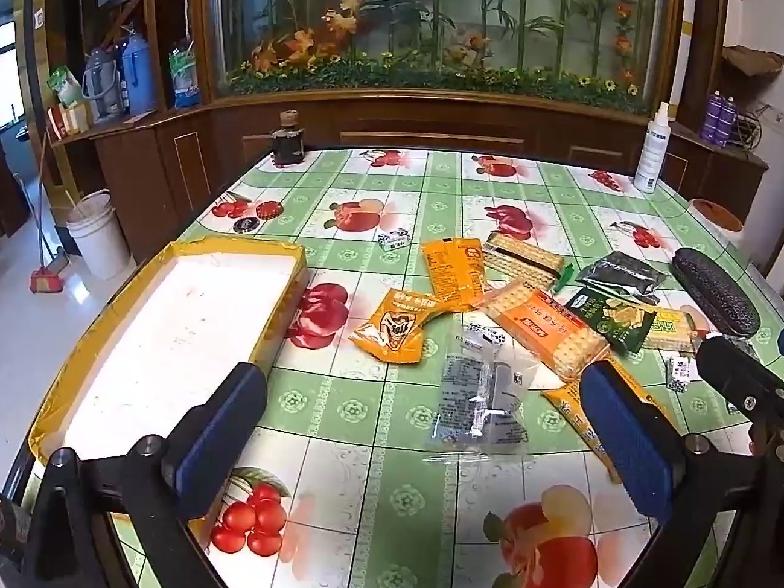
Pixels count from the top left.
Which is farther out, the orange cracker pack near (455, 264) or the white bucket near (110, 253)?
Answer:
the white bucket
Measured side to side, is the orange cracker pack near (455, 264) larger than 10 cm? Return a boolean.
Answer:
false
